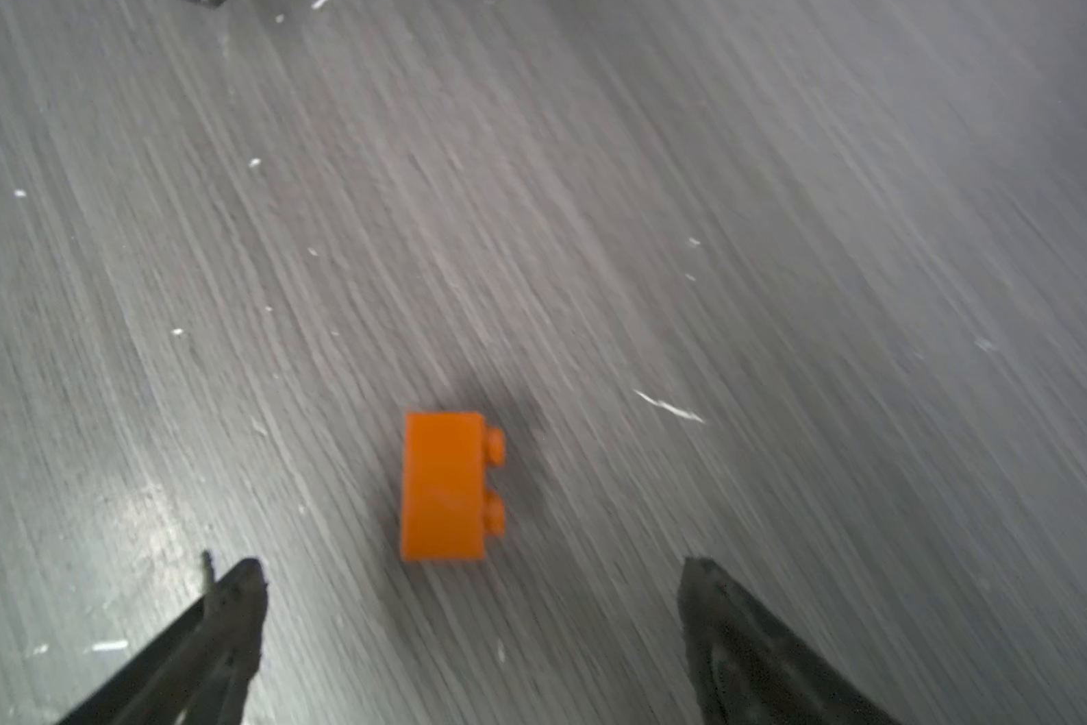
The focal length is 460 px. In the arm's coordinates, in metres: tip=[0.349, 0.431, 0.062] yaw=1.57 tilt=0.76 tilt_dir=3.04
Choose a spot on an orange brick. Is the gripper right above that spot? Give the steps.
Orange brick: at (443, 486)
Where the gripper would land: (482, 546)
Offset right in the image ≈ -0.011 m
Offset up in the image ≈ 0.016 m
Image right, in the arm's axes = (cos(yaw), sin(yaw)) = (cos(1.57), sin(1.57)) = (0.001, 1.000)
Image up, in the arm's axes = (-sin(yaw), cos(yaw)) = (-1.000, 0.001)
Move = offset right · image right + offset up · image up = -0.011 · (0.001, 1.000) + 0.016 · (-1.000, 0.001) = (-0.016, -0.011) m
Goal = tip + move = (0.349, 0.431) + (-0.016, -0.011) = (0.333, 0.420) m
Length of the move = √((-0.016)² + (-0.011)²) = 0.019 m
Lined up (within 0.02 m)? 0.019 < 0.02, so yes
